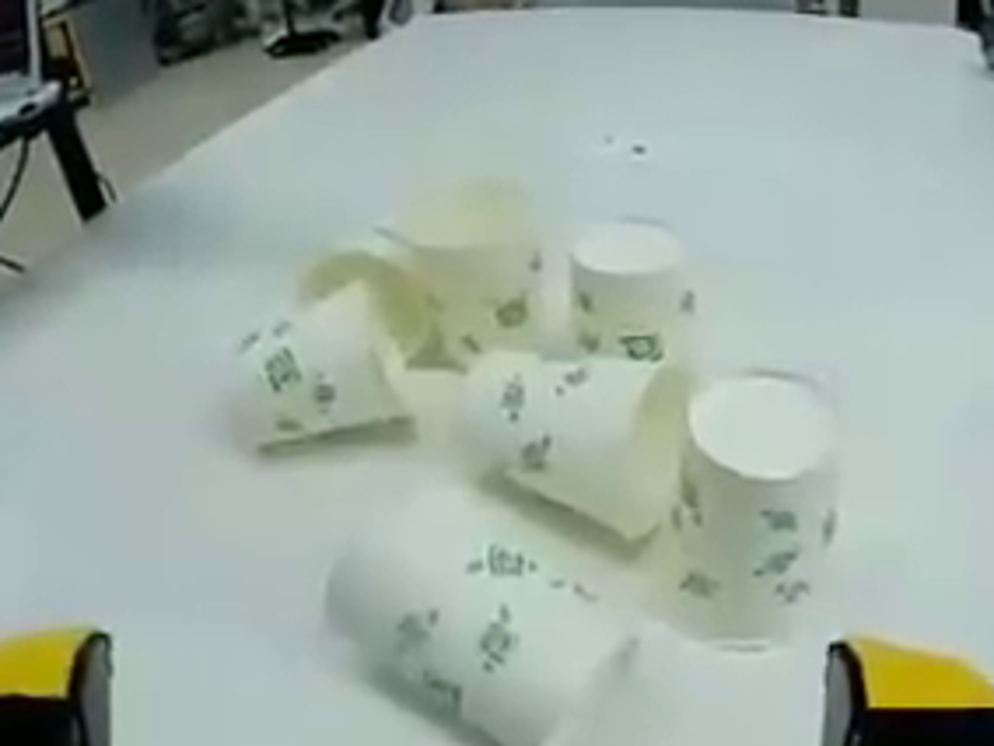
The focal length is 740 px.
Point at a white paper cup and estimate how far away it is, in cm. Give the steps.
Pixel: (323, 369)
Edges: (241, 380), (392, 349)
Apparent size = √((392 − 241)² + (380 − 349)²) = 154 px
Real size ≈ 7.6 cm
Distance from the camera = focal length × real size / apparent size = 740 × 7.6 / 154 = 36.5 cm
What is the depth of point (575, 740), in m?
0.22
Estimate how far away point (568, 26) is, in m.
1.06
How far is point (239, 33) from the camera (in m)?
4.89
